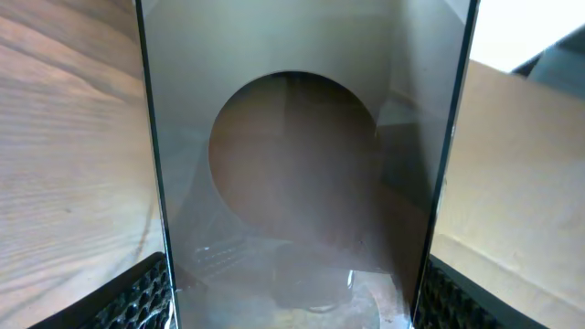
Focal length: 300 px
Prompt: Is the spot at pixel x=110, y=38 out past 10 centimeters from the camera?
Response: Yes.

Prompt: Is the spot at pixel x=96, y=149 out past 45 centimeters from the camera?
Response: No.

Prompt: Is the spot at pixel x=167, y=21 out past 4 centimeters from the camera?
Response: Yes.

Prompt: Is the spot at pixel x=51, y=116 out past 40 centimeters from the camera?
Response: No.

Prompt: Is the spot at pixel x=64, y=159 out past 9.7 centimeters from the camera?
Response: Yes.

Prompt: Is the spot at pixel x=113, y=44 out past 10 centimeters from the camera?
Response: Yes.

